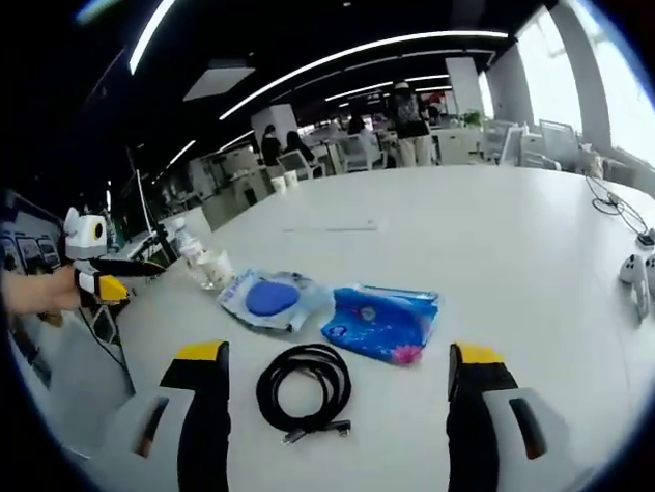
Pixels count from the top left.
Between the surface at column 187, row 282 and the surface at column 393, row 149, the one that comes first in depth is the surface at column 187, row 282.
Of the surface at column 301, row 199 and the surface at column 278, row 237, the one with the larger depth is the surface at column 301, row 199.
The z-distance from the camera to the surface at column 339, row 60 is 140 in.
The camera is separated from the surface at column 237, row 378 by 9 in.
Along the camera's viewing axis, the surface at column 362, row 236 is 19 in out.
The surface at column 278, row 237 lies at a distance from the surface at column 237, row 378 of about 16 in.
